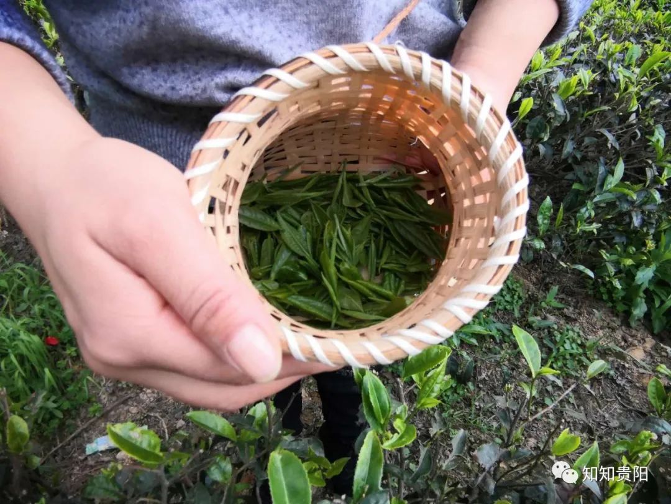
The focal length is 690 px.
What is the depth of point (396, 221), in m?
0.427
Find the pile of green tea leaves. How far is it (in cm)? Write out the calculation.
Location: (340, 244)
Endpoints: (241, 242), (444, 248)
Size in the image = sqrt((444 - 241)**2 + (248 - 242)**2) = 203 px
Actual size ~ 12.0 cm
Depth = focal length * actual size / size in the image = 690 * 12.0 / 203 = 40.8 cm
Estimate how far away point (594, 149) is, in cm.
56.9
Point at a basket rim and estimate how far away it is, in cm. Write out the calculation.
Location: (453, 99)
Endpoints: (284, 66), (483, 305)
Size in the image = sqrt((483 - 284)**2 + (305 - 66)**2) = 311 px
Actual size ~ 13.1 cm
Depth = focal length * actual size / size in the image = 690 * 13.1 / 311 = 29.1 cm
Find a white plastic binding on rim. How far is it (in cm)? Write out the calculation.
Location: (493, 155)
Endpoints: (313, 53), (463, 322)
Size in the image = sqrt((463 - 313)**2 + (322 - 53)**2) = 308 px
Actual size ~ 12.9 cm
Depth = focal length * actual size / size in the image = 690 * 12.9 / 308 = 28.9 cm
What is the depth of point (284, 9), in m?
0.313
